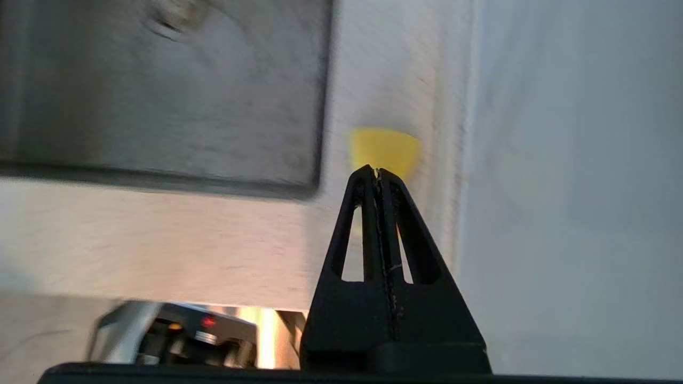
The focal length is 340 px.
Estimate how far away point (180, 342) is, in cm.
99.9
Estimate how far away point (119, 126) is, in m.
0.531
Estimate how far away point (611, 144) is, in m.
0.309
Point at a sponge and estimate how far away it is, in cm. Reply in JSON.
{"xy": [386, 151], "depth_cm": 31.6}
